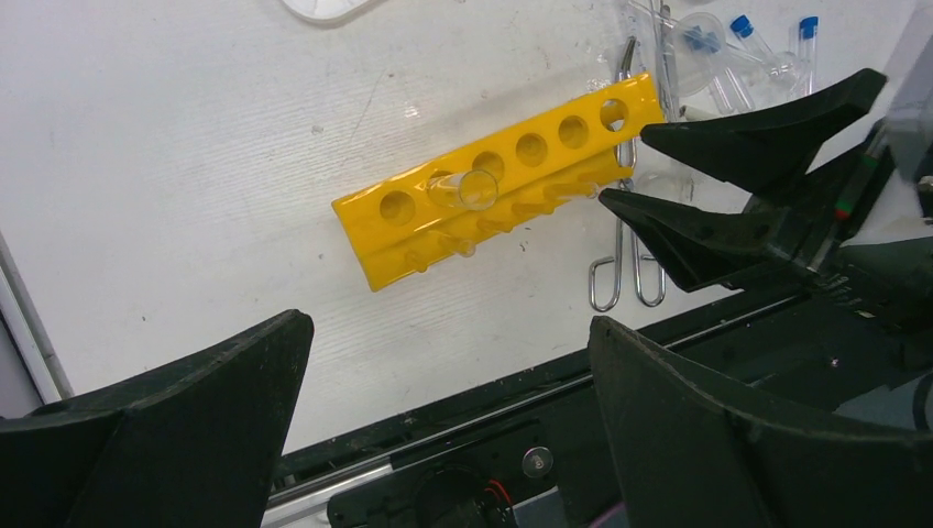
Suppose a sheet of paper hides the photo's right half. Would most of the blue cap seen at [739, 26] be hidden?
Yes.
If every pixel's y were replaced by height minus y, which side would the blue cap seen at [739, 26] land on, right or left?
Right.
